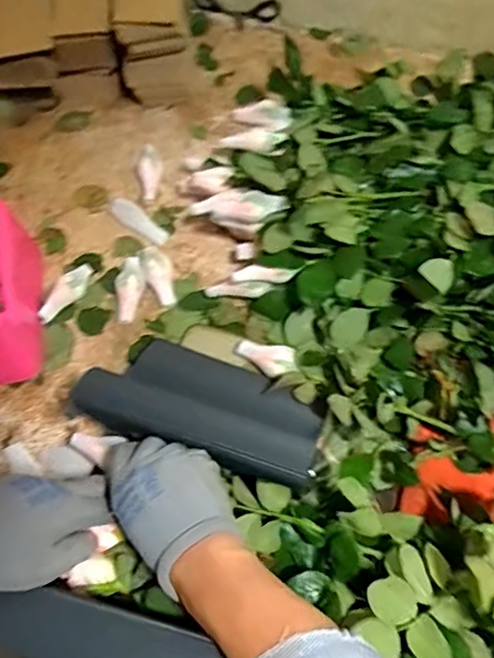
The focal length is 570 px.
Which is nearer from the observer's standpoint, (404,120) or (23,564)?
(23,564)

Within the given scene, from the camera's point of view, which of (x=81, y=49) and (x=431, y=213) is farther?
(x=81, y=49)

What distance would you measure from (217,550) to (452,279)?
1.209 feet

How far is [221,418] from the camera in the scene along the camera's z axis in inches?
20.13

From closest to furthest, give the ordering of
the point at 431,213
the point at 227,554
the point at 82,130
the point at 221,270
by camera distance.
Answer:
the point at 227,554, the point at 431,213, the point at 221,270, the point at 82,130

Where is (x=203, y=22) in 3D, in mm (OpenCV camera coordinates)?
(-70, -499, 942)

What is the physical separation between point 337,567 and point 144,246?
457 millimetres

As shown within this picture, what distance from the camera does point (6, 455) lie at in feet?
2.087

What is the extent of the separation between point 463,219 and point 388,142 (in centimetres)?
17.5

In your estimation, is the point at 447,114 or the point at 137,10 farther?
the point at 137,10

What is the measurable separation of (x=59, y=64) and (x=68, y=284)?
1.041ft

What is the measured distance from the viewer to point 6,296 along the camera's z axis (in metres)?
0.729

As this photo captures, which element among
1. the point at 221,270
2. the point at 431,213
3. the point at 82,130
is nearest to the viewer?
the point at 431,213

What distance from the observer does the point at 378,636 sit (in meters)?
0.430

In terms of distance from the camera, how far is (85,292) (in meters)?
0.715

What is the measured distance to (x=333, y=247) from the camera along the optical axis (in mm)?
642

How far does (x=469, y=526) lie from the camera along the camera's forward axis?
1.701 feet

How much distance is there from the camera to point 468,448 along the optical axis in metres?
0.599

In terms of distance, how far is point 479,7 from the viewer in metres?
0.847

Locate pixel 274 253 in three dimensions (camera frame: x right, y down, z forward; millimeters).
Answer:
(31, -86, 658)

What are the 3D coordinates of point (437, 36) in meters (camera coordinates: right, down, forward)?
(0.293, -0.451, 0.894)

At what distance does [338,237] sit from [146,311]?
25.5cm

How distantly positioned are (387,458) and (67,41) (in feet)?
2.208
